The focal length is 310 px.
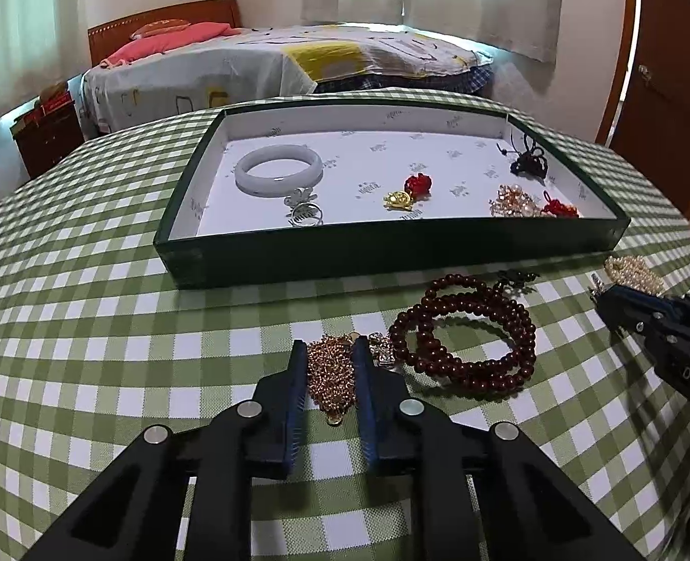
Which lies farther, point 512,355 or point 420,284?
point 420,284

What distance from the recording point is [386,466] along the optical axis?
2.60 inches

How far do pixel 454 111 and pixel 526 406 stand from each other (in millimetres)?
306

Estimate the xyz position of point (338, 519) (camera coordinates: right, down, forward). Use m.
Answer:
(-0.001, 0.084, 0.085)

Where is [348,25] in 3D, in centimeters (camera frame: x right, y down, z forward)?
(4.0, -158.8, 145.9)

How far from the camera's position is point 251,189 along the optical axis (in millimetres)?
207

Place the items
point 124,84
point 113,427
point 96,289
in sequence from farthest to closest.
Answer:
point 124,84
point 96,289
point 113,427

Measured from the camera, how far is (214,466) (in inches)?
2.18

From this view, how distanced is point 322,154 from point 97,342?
0.738 feet

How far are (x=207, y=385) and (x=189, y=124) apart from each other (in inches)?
13.90

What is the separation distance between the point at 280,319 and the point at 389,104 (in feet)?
0.84

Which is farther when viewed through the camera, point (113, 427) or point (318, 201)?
point (318, 201)

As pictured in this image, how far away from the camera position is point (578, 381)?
4.72 inches

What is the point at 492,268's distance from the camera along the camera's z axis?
0.17 metres

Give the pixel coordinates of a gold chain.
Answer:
[329, 376]

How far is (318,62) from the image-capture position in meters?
0.49

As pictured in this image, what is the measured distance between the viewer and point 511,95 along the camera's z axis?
1.32 meters

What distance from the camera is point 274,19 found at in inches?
69.86
